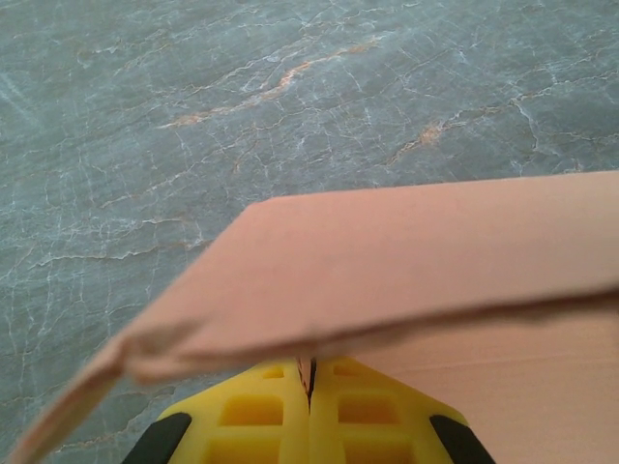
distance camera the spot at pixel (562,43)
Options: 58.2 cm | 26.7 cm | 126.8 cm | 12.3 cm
26.7 cm
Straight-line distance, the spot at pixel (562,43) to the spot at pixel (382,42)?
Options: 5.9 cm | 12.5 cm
12.5 cm
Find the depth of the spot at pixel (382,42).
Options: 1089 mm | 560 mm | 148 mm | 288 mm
288 mm
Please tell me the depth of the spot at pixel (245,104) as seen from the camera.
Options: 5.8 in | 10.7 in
10.7 in
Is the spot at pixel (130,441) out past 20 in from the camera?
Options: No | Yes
No
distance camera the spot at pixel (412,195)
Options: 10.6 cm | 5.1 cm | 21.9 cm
21.9 cm
